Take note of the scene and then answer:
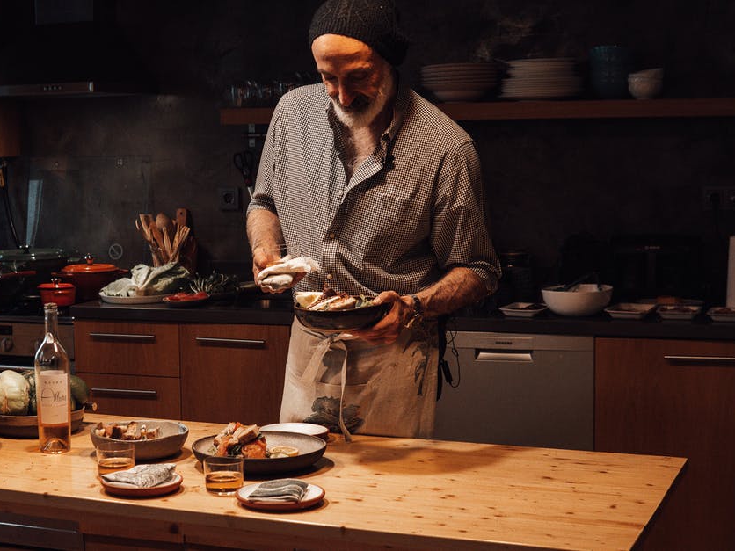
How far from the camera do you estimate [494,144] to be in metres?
4.35

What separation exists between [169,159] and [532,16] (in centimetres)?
171

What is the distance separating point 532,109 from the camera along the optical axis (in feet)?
13.2

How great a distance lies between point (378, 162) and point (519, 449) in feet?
2.38

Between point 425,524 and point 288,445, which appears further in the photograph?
point 288,445

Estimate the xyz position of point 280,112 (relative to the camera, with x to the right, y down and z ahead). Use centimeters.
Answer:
(-22, -42, 267)

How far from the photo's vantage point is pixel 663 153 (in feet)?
13.7

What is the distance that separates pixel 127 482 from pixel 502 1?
295 cm

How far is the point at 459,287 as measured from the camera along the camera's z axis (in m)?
2.44

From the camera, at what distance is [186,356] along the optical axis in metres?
4.05

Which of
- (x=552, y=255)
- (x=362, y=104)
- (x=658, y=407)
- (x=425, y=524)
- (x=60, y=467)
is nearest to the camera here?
(x=425, y=524)

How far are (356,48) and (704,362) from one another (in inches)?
73.4

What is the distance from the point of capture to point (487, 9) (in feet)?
14.1

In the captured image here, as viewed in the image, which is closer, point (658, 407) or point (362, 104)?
point (362, 104)

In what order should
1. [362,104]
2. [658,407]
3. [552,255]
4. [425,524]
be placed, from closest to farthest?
[425,524] → [362,104] → [658,407] → [552,255]

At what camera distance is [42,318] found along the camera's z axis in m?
4.13

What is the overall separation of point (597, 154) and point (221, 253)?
1675 mm

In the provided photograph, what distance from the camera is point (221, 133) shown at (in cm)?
466

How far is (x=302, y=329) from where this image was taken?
2653mm

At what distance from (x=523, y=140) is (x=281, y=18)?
3.81 feet

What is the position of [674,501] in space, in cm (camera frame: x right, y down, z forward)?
(103, 76, 362)

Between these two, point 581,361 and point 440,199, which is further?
point 581,361

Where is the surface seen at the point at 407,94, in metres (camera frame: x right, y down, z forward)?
(0.10, -0.44, 2.55)
